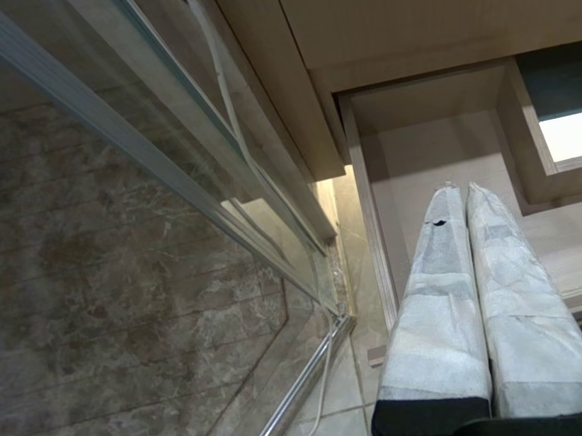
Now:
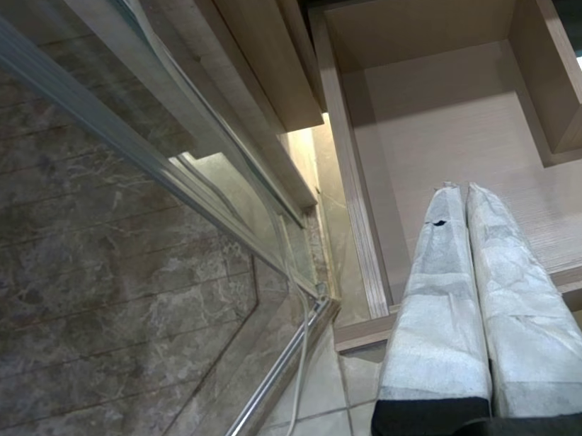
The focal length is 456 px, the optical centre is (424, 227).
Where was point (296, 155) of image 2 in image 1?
[321, 197]
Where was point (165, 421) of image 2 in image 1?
[213, 416]
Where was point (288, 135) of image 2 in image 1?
[317, 184]
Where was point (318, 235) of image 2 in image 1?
[338, 262]
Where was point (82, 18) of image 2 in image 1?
[212, 152]
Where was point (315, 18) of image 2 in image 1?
[344, 105]
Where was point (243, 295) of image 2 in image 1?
[275, 312]
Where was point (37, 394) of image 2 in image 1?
[107, 393]
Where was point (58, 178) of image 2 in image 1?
[116, 210]
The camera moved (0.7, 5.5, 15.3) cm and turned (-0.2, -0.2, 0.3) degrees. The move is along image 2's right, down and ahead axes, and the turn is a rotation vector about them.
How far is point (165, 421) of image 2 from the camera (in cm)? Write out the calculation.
Match in image 1: (213, 416)
Lens distortion: small
With the camera's turn undone = (213, 416) rotated by (0.2, 0.2, -0.3) degrees = (216, 415)
Parallax in x = 216 - 165 = 51 px
Pixels from centre = 216 - 424 = -208 px
Depth = (focal length · move right - pixels from centre · move ahead) / parallax = (456 · 0.7 - (-208) · 15.3) / 51 = (319.2 - (-3182.4)) / 51 = 3501.6 / 51 = 68.7 cm
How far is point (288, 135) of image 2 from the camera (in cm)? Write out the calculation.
Match in image 1: (317, 184)
Lens distortion: small
With the camera's turn undone = (317, 184) rotated by (0.2, 0.2, -0.3) degrees = (318, 183)
Parallax in y = 183 - 135 = 48 px
Pixels from centre = 183 - 227 = -44 px
Depth = (focal length · move down - pixels from centre · move ahead) / parallax = (456 · 5.5 - (-44) · 15.3) / 48 = (2508 - (-673.2)) / 48 = 3181.2 / 48 = 66.3 cm
